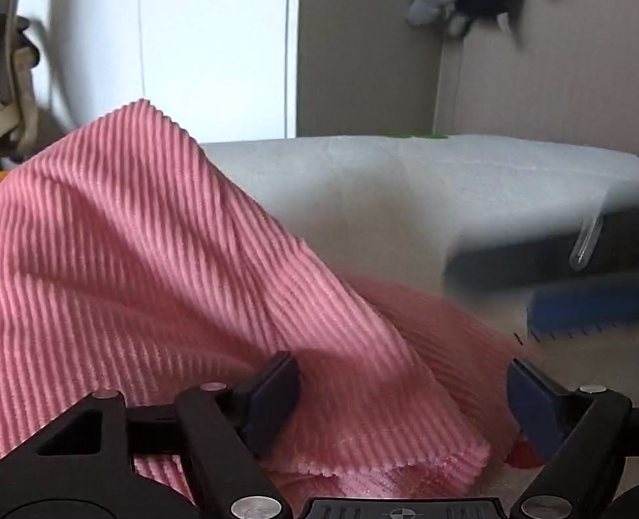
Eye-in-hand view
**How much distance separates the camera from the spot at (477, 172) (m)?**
0.365 m

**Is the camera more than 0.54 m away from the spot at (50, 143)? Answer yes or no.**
yes

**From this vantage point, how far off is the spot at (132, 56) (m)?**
0.902 m

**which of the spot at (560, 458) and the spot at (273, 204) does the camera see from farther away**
the spot at (273, 204)

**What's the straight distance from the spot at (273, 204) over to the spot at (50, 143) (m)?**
1.261 m

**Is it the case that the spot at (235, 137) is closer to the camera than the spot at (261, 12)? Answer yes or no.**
no

